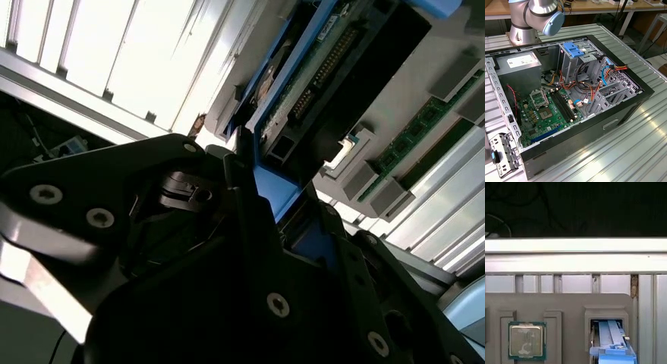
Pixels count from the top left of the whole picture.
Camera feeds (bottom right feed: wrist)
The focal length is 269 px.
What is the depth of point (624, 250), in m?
0.277
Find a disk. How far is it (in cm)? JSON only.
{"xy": [615, 346], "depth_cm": 16.7}
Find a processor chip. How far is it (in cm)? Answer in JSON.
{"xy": [527, 340], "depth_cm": 26.0}
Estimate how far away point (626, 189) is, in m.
1.102
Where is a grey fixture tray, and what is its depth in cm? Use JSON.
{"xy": [563, 305], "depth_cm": 27.1}
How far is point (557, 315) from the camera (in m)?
0.263
